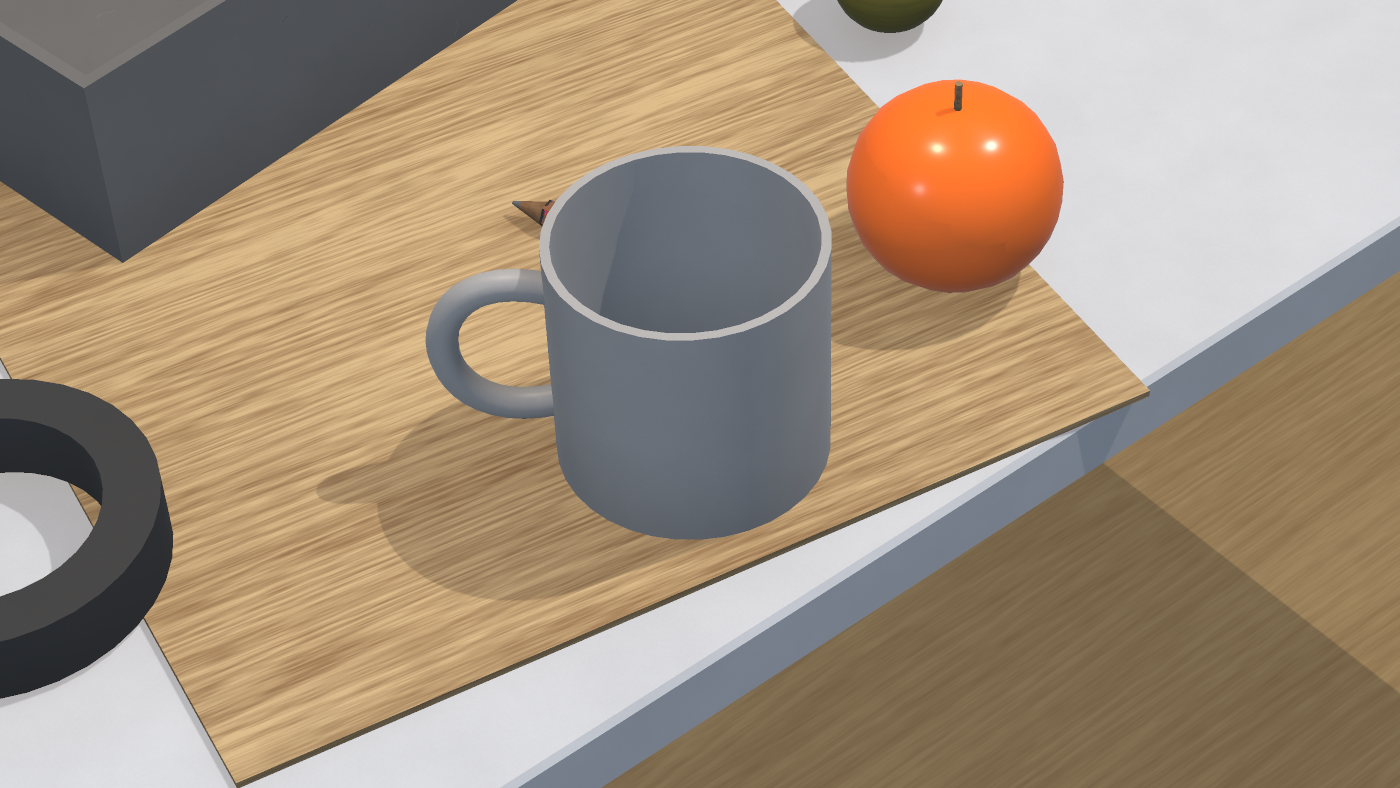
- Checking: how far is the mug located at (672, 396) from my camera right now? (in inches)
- Approx. 33.5 in
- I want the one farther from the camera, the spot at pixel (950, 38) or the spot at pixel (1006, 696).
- The spot at pixel (1006, 696)
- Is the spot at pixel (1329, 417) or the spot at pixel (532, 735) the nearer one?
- The spot at pixel (532, 735)
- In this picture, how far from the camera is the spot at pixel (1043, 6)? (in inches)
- Approx. 42.6 in
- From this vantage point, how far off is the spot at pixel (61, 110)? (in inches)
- Approx. 37.7 in
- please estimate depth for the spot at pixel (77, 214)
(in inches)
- Approx. 39.2 in
